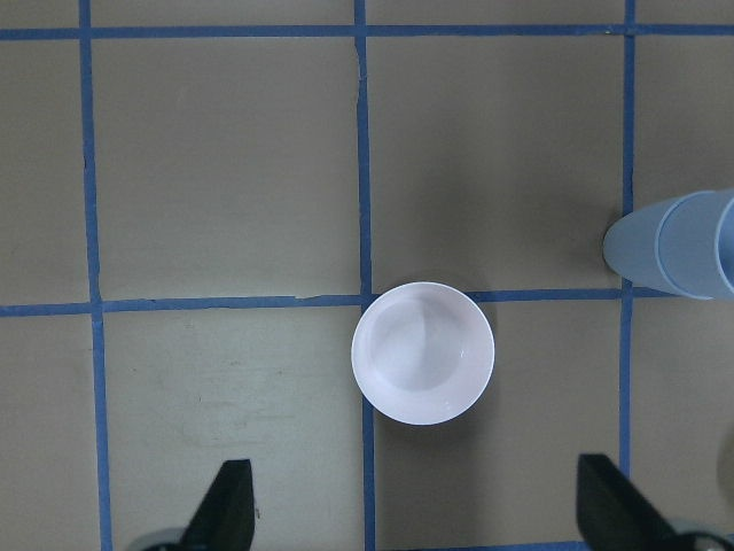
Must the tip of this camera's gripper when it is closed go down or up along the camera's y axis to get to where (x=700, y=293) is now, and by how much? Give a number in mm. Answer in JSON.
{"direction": "up", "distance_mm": 46}

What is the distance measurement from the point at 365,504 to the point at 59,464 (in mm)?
281

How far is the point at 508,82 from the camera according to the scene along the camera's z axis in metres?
0.478

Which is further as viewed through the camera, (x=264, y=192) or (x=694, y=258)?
(x=264, y=192)

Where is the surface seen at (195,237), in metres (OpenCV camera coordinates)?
(-0.156, -0.036, 0.475)

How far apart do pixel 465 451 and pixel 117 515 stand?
1.062ft

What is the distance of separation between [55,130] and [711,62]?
0.593 m

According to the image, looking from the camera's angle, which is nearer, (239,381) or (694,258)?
(694,258)

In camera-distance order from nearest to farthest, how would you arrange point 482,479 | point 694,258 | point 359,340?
point 694,258, point 359,340, point 482,479

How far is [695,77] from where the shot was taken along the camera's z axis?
48.4 centimetres

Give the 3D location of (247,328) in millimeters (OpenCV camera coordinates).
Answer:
(-111, 46, 481)

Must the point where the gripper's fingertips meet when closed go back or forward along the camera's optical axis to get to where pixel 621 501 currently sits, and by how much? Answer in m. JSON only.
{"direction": "back", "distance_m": 0.041}

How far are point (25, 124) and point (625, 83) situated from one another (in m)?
0.536

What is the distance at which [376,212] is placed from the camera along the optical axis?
1.574 ft

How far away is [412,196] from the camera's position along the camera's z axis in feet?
1.575

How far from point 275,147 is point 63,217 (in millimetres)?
197

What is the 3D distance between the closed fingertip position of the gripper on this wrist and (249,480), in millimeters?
48

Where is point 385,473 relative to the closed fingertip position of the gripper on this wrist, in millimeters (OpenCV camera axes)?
(2, 123, 331)

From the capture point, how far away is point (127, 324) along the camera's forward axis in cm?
47.6

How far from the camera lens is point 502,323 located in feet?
1.604

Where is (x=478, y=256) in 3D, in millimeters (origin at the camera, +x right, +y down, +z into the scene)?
(99, -19, 485)

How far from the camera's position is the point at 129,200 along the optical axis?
0.471 m

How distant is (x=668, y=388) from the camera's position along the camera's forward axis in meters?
0.498

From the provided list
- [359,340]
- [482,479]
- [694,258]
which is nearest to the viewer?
[694,258]

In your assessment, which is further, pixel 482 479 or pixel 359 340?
pixel 482 479

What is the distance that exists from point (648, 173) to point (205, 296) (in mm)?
418

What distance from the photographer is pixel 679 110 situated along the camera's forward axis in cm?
48.5
